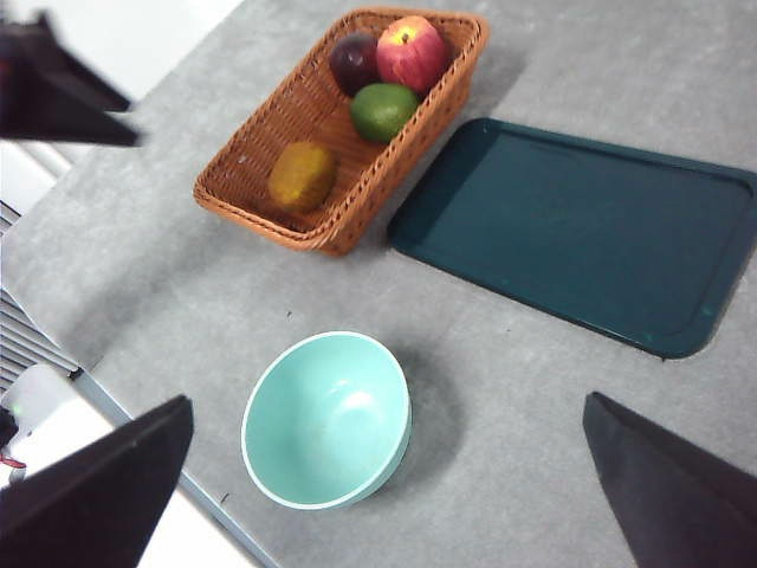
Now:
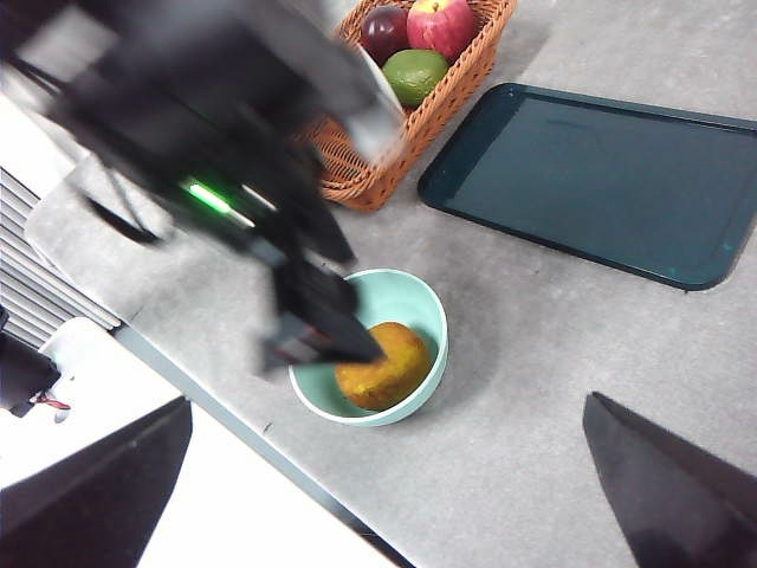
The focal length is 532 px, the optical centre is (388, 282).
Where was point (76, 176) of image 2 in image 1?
[43, 206]
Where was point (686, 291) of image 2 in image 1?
[663, 359]
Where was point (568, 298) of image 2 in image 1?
[540, 362]
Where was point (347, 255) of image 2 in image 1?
moved
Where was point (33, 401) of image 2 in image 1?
out of view
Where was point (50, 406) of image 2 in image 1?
[6, 465]
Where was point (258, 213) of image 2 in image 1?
moved
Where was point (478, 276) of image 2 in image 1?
[448, 333]
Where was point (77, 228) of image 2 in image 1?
[41, 265]
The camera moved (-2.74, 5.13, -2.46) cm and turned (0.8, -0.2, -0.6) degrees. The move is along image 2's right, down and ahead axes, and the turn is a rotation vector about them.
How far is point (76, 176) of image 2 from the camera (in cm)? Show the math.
Same point in image 1: (43, 206)
Lens distortion: small
Without the rotation = (43, 206) rotated by (-0.8, 0.2, 0.6) degrees = (47, 210)
Parallax in y = 210 − 176 = 34 px
Pixels from centre = 210 − 282 = -72 px
Depth = (focal length × move down − pixels from centre × move ahead) / parallax = (532 × 5.13 − (-72) × (-2.46)) / 34 = (2729.16 − 177.12) / 34 = 2552.04 / 34 = 75.1 cm
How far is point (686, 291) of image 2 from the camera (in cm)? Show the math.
Same point in image 1: (663, 359)
Lens distortion: small
Without the rotation = (663, 359) rotated by (-0.8, 0.2, 0.6) degrees = (665, 370)
Parallax in y = 370 − 291 = 79 px
Pixels from centre = 370 − 282 = 88 px
Depth = (focal length × move down − pixels from centre × move ahead) / parallax = (532 × 5.13 − 88 × (-2.46)) / 79 = (2729.16 − (-216.48)) / 79 = 2945.64 / 79 = 37.3 cm
